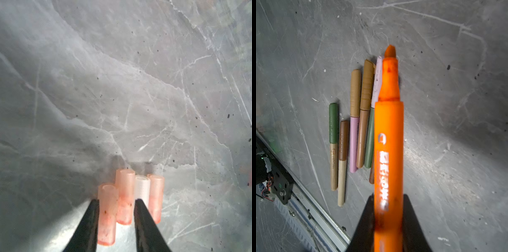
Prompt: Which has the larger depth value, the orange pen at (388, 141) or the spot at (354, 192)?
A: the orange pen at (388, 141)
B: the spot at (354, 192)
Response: B

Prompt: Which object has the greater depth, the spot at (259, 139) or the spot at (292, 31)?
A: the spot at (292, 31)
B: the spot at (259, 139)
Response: B

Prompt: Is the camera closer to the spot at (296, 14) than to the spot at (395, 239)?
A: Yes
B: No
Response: B

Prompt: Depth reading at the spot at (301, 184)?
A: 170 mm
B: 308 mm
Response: B

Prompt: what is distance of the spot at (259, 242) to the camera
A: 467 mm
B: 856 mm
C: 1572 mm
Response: A

